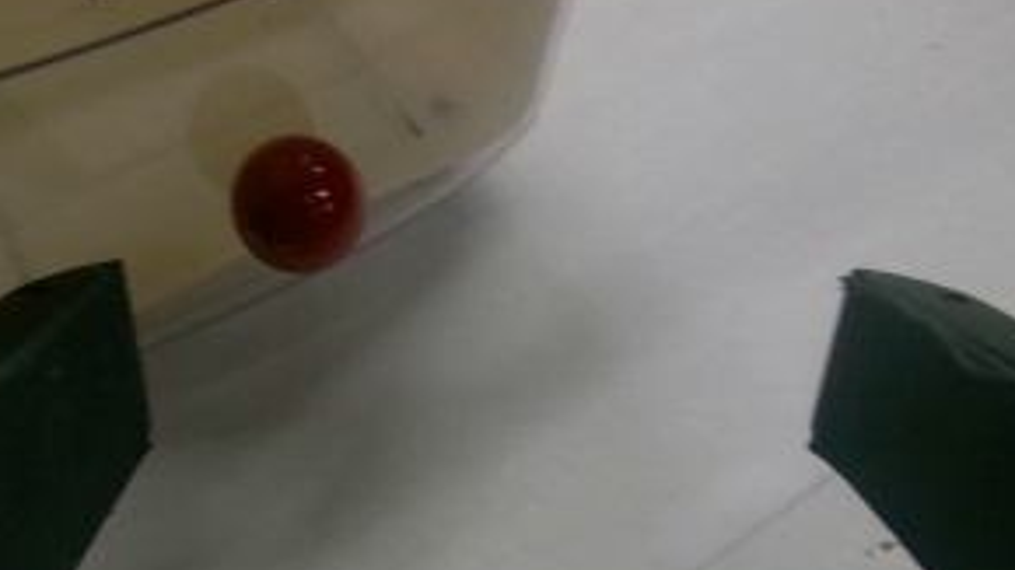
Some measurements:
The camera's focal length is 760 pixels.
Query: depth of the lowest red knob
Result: about 0.094 m
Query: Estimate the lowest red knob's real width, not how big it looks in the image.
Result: about 0.017 m
